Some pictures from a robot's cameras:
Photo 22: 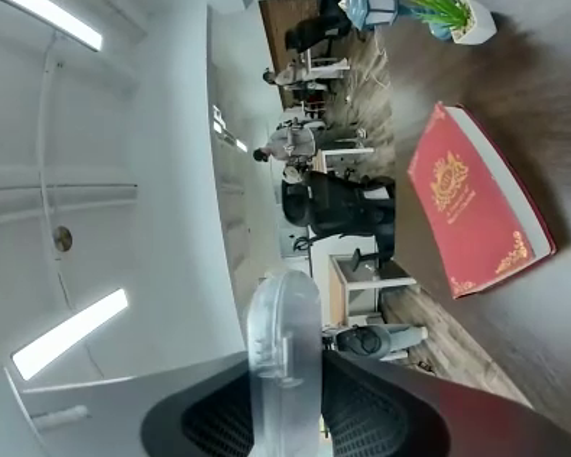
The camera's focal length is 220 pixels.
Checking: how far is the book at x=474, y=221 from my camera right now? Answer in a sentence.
The book at x=474, y=221 sits about 0.8 ft away.

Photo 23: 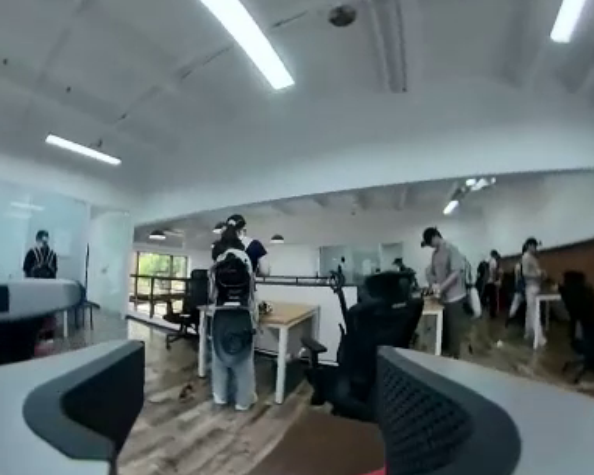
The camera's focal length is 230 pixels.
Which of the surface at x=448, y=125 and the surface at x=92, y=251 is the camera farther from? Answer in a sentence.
The surface at x=92, y=251, it's more distant.

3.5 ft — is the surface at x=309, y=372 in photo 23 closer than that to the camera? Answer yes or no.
no

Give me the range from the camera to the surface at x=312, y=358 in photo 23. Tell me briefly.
About 4.4 ft.

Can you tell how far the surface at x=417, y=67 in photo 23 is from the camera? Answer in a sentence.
It's about 7.5 ft away.

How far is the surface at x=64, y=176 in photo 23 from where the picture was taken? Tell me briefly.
Around 10.1 ft.

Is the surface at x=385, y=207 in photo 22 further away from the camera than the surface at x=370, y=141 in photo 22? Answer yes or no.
no

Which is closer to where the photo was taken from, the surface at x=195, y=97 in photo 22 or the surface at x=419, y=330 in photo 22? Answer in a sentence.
The surface at x=419, y=330 in photo 22 is closer.

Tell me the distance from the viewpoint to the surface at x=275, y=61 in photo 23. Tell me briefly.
About 5.4 ft.

